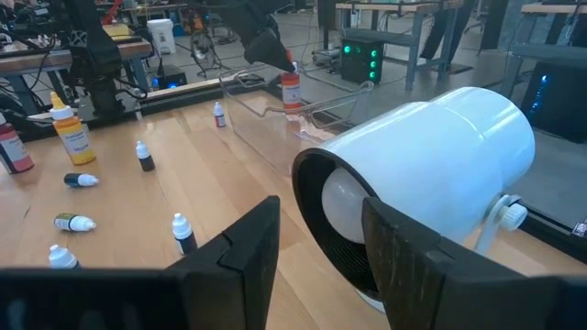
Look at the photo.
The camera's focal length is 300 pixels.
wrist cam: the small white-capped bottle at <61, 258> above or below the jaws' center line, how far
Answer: I'd say 4.5 in down.
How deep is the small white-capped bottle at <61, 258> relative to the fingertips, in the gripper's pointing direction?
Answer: Roughly 4.7 in ahead of the tips.
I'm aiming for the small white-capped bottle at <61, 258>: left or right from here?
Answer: Left.
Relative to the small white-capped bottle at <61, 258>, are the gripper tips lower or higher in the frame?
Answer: The gripper tips are higher in the frame.
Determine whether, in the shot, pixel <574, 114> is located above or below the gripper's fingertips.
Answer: Pixel <574, 114> appears above the gripper's fingertips in the shot.
